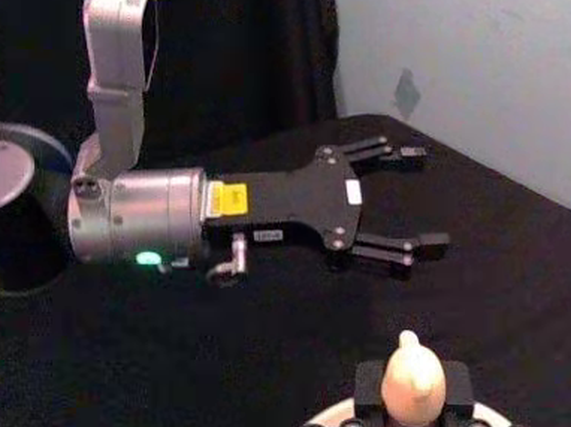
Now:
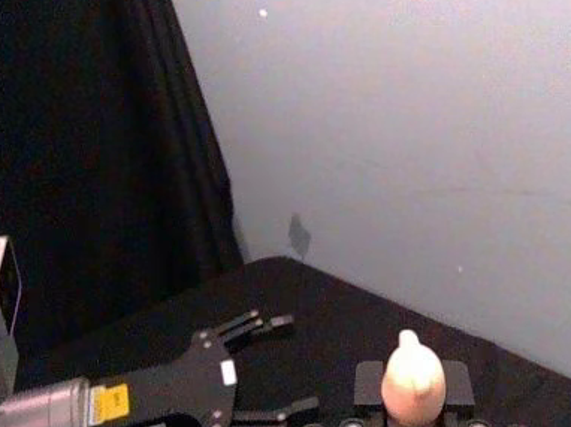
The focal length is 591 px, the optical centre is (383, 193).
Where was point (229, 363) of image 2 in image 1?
[354, 183]
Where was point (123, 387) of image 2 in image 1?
[242, 186]
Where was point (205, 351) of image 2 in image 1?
[329, 167]
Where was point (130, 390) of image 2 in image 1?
[249, 191]
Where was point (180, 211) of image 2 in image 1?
[283, 52]
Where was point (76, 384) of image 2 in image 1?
[196, 173]
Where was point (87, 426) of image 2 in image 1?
[204, 216]
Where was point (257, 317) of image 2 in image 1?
[386, 143]
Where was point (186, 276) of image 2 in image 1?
[279, 122]
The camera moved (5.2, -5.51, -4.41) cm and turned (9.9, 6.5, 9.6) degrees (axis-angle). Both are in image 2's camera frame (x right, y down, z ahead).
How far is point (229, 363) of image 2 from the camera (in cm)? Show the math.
Same point in image 1: (354, 183)
Lens distortion: small
Corrected for the turn = (354, 183) rotated by (-9.9, -6.5, -9.6) degrees = (293, 297)
Disparity in y = 297 - 363 = -66 px
Pixels from centre = 297 - 193 = 104 px
Depth = (focal length * move down - pixels from centre * move ahead) / disparity = (591 * (-5.51) - 104 * (-4.41)) / (-66) = (-3256.41 - (-458.64)) / (-66) = -2797.77 / (-66) = 42.4 cm
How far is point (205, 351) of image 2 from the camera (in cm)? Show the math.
Same point in image 1: (329, 167)
Lens distortion: small
Corrected for the turn = (329, 167) rotated by (-9.9, -6.5, -9.6) degrees = (265, 285)
Disparity in y = 285 - 351 = -66 px
Pixels from centre = 285 - 193 = 92 px
Depth = (focal length * move down - pixels from centre * move ahead) / disparity = (591 * (-5.51) - 92 * (-4.41)) / (-66) = (-3256.41 - (-405.72)) / (-66) = -2850.69 / (-66) = 43.2 cm
